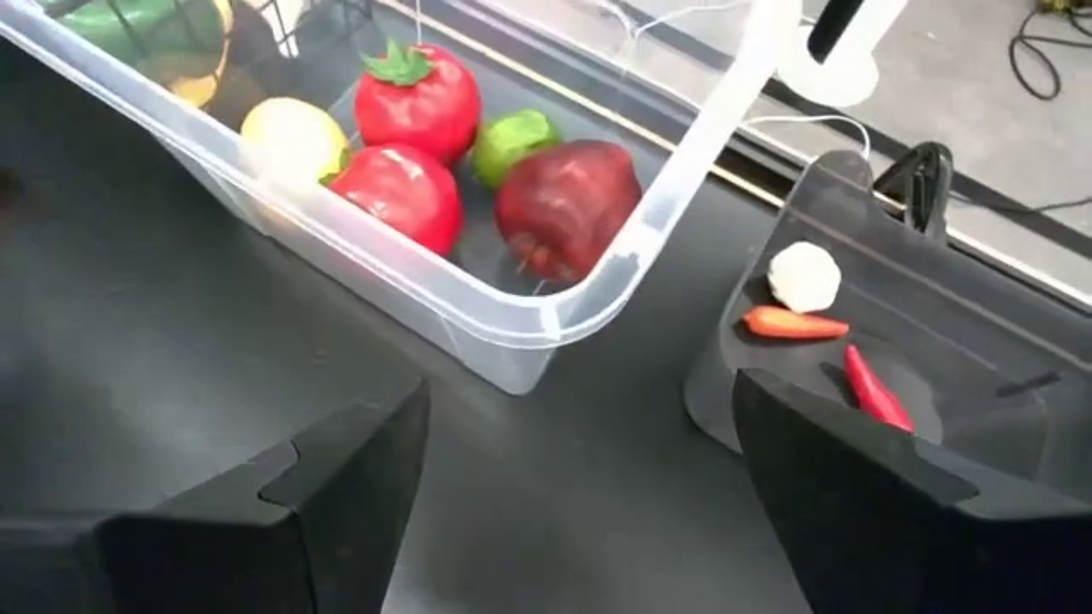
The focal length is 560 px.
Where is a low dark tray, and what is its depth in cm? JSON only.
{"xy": [956, 292], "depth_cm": 29.4}
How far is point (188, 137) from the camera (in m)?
0.168
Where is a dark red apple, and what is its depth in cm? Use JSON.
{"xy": [569, 202], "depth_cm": 26.4}
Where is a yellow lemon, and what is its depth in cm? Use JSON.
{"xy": [294, 139], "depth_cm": 27.9}
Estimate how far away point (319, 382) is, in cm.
28.6
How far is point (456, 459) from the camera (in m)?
0.275
